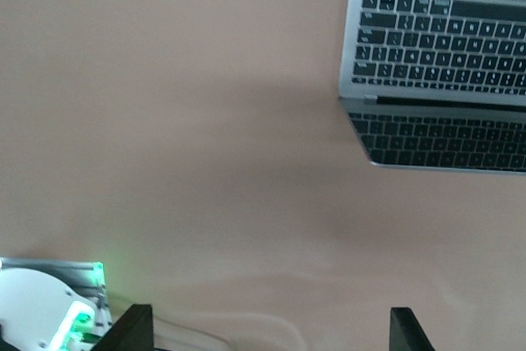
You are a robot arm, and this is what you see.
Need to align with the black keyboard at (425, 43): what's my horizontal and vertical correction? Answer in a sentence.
I'd say 15.4 cm to the right and 17.1 cm up.
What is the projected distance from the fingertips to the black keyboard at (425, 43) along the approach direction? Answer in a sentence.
I'd say 30.9 cm.
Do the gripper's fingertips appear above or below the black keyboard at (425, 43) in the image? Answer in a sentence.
In the image, the gripper's fingertips are below the black keyboard at (425, 43).
